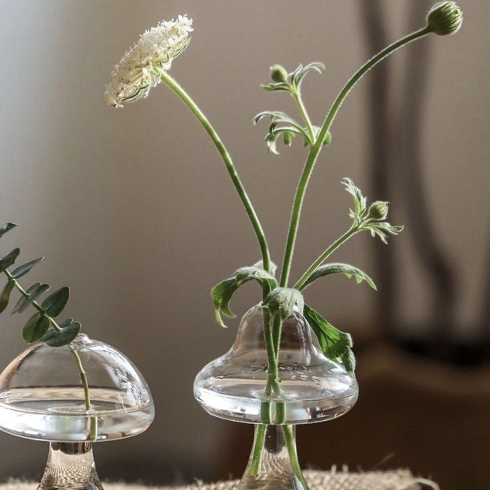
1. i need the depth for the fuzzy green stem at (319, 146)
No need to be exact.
around 68 centimetres
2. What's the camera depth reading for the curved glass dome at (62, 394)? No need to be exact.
around 66 centimetres
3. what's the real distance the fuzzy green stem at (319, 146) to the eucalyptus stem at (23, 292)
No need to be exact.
around 16 centimetres
